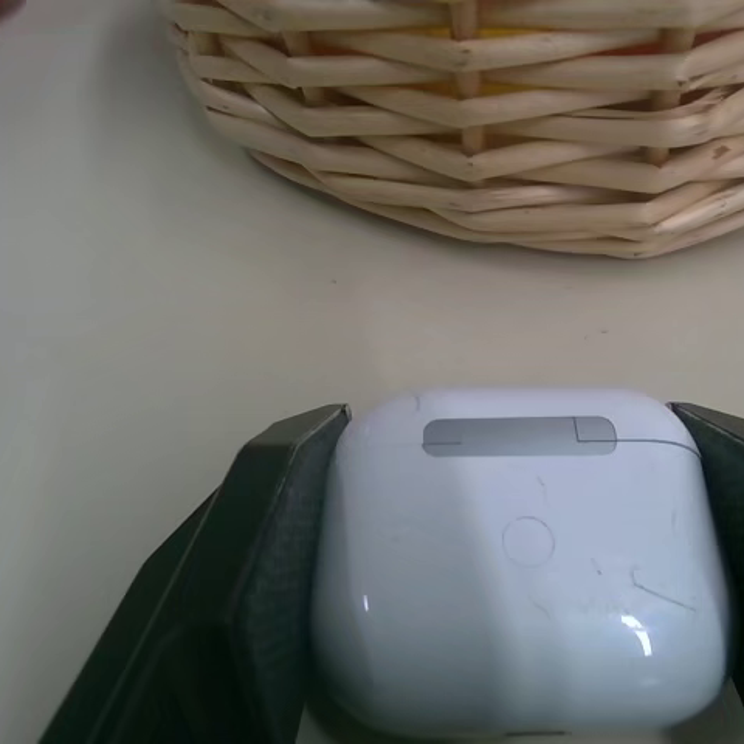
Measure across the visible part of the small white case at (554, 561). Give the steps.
Actual span ≈ 4.9 cm
Edge pixels: (318, 567), (719, 557)
Apparent span = √((719 − 318)² + (567 − 557)²) = 401 px
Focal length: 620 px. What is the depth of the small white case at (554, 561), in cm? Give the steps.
Depth = focal length × actual span / apparent span = 620 × 4.9 / 401 = 7.6 cm
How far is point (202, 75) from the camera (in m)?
0.130
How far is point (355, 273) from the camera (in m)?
0.131
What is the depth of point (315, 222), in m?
0.140
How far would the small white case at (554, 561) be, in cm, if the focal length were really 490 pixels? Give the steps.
Depth = focal length × actual span / apparent span = 490 × 4.9 / 401 = 6.0 cm
